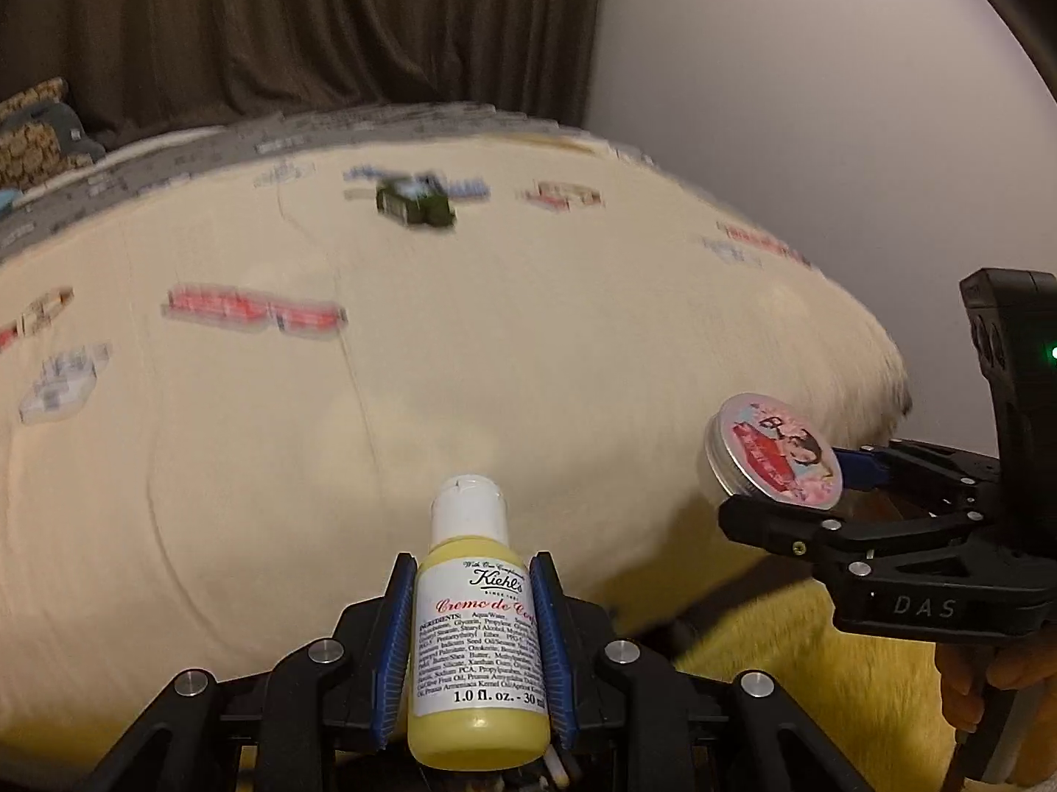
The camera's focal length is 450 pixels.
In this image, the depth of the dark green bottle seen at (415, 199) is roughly 0.337 metres.
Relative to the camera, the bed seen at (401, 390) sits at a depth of 0.208 metres.
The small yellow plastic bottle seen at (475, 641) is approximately 0.028 metres in width.
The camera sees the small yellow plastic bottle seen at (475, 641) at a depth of 0.087 metres.
